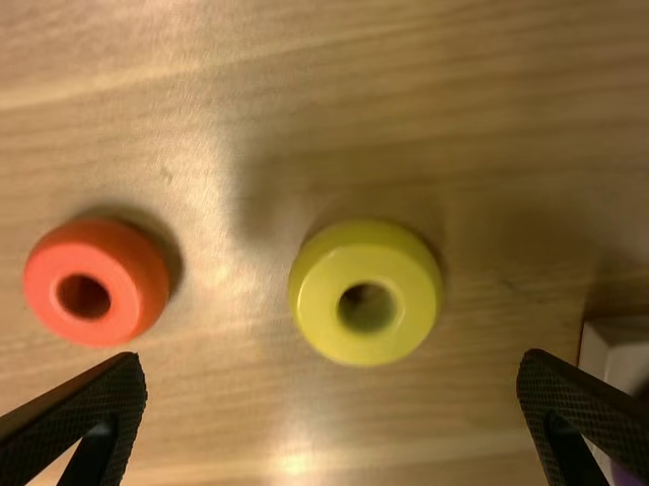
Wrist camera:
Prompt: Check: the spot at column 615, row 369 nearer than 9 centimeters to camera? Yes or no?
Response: no

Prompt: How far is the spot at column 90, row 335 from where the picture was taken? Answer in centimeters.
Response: 12.7

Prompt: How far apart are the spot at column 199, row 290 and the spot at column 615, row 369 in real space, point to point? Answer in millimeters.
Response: 142

